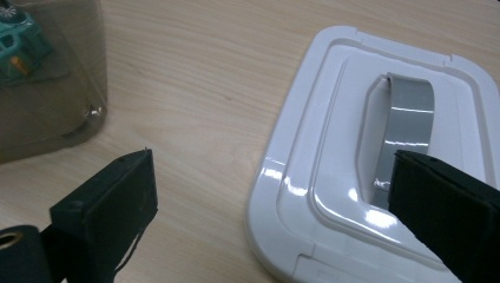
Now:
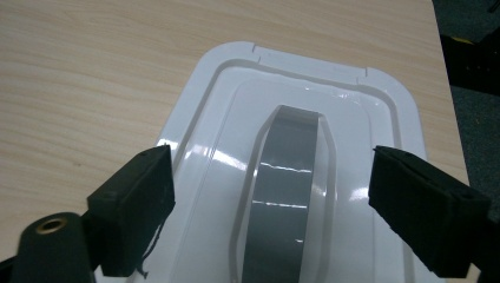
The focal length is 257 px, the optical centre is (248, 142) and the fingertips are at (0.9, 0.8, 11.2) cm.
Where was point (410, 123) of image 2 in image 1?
[492, 98]
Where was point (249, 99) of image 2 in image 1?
[354, 70]
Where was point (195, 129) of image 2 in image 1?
[315, 87]
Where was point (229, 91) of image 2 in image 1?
[338, 62]
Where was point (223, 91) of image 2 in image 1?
[334, 62]
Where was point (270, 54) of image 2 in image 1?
[370, 38]
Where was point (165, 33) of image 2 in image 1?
[281, 16]
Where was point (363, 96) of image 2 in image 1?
[448, 76]
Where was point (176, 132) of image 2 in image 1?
[304, 86]
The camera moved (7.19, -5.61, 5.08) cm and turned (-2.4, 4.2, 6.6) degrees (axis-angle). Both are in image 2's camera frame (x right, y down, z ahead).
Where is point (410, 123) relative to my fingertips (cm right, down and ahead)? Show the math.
Same point in image 1: (492, 98)
Lens distortion: small
Corrected for the turn = (492, 98) rotated by (2.4, -4.2, -6.6) degrees = (454, 65)
Parallax in y = 65 - 123 = -58 px
Pixels from centre = 65 - 142 = -77 px
Depth = (focal length * move down - pixels from centre * move ahead) / parallax = (257 * (-5.61) - (-77) * 5.08) / (-58) = (-1441.77 - (-391.16)) / (-58) = -1050.61 / (-58) = 18.1 cm
Right of the camera = (x - centre x) * depth / focal length = (410 - 248) * 18.1 / 257 = 11.4 cm
Down from the camera = (y - centre y) * depth / focal length = (123 - 142) * 18.1 / 257 = -1.3 cm
From the fingertips = (right, down, depth) - fingertips = (11.4, -1.3, 18.1) - (0.9, 0.8, 11.2) = (10.5, -2.1, 6.9) cm
Is that point where the fingertips would close? no
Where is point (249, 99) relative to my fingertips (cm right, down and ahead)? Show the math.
Same point in image 1: (354, 70)
Lens distortion: small
Corrected for the turn = (354, 70) rotated by (2.4, -4.2, -6.6) degrees = (324, 50)
Parallax in x = 324 - 249 = 75 px
Pixels from centre = 324 - 248 = 76 px
Depth = (focal length * move right - pixels from centre * move ahead) / parallax = (257 * 7.19 - 76 * 5.08) / 75 = (1847.83 - 386.08) / 75 = 1461.75 / 75 = 19.5 cm
Right of the camera = (x - centre x) * depth / focal length = (249 - 248) * 19.5 / 257 = 0.1 cm
Down from the camera = (y - centre y) * depth / focal length = (99 - 142) * 19.5 / 257 = -3.3 cm
From the fingertips = (right, down, depth) - fingertips = (0.1, -3.3, 19.5) - (0.9, 0.8, 11.2) = (-0.8, -4.1, 8.3) cm
Is that point where the fingertips would close? no
